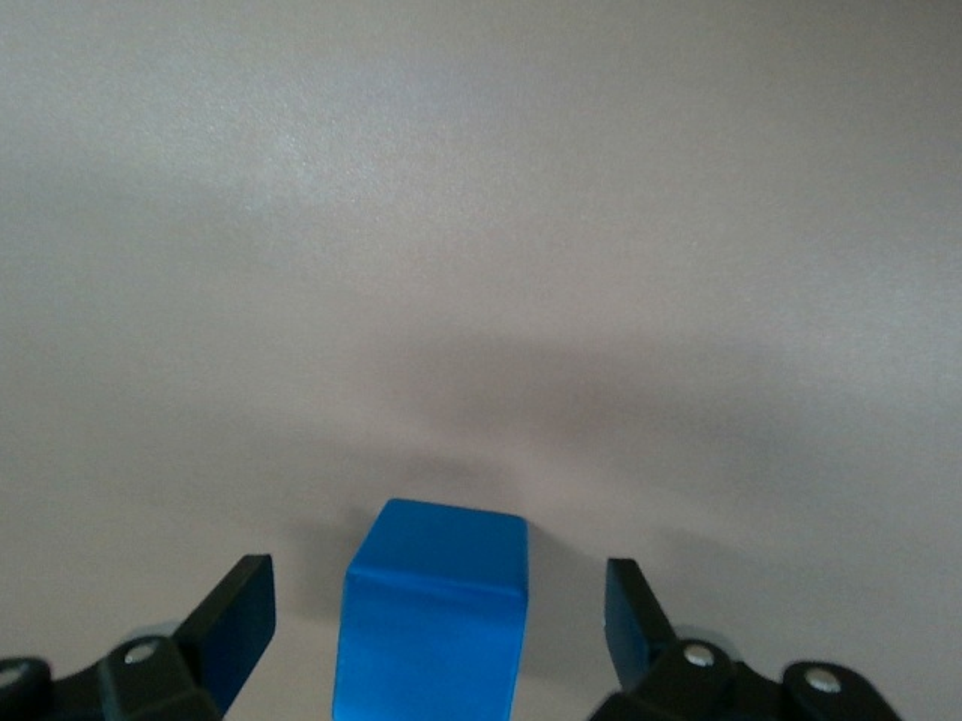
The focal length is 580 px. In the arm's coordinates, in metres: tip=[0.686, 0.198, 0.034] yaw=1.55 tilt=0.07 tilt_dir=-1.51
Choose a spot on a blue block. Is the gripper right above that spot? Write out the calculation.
Blue block: at (436, 585)
Spot straight below the gripper: (446, 574)
Error right in the image ~ 0.000 m
Error up in the image ~ 0.004 m
Image right, in the arm's axes = (cos(yaw), sin(yaw)) = (cos(1.55), sin(1.55)) = (0.021, 1.000)
Image up, in the arm's axes = (-sin(yaw), cos(yaw)) = (-1.000, 0.021)
Move = error right * image right + error up * image up = 0.000 * (0.021, 1.000) + 0.004 * (-1.000, 0.021) = (-0.004, 0.000) m
Goal = tip + move = (0.686, 0.198) + (-0.004, 0.000) = (0.682, 0.198) m
Distance to move = sqrt((-0.004)**2 + 0.000**2) = 0.004 m
Lined up (within 0.02 m)? 0.004 < 0.02, so yes
